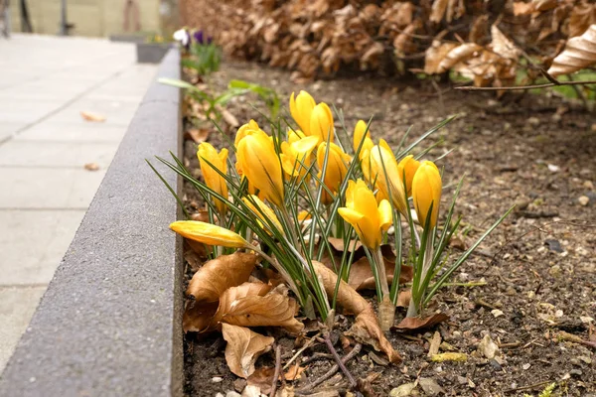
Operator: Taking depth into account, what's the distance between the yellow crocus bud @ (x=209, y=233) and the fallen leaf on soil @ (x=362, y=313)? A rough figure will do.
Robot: Between the yellow crocus bud @ (x=209, y=233) and the fallen leaf on soil @ (x=362, y=313), the distance is 4 inches.
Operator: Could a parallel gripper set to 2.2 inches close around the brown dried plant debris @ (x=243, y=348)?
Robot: yes
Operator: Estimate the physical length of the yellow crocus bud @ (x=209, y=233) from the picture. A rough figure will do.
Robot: The span of the yellow crocus bud @ (x=209, y=233) along its longest direction is 2 inches.
